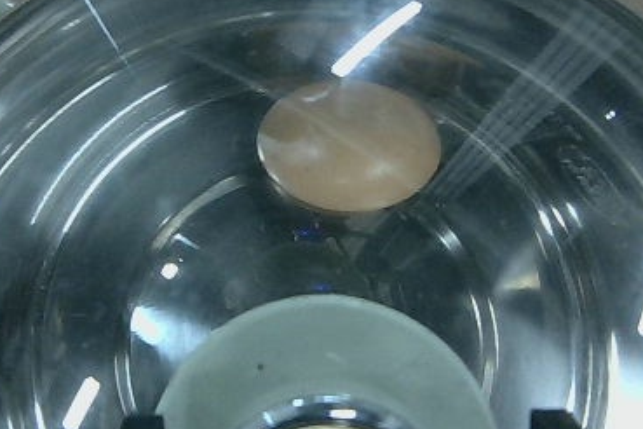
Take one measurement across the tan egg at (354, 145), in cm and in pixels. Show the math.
Actual size ≈ 5.7 cm
Endpoints: (258, 145), (439, 145)
Size in the image = 439 - 258 = 181 px
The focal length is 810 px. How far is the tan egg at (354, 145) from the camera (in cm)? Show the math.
Depth = focal length · actual size / size in the image = 810 · 5.7 / 181 = 25.5 cm
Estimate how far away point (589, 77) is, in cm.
20.5
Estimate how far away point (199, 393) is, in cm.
15.0
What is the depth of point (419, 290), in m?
0.277
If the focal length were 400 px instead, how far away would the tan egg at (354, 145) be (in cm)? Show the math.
Depth = focal length · actual size / size in the image = 400 · 5.7 / 181 = 12.6 cm
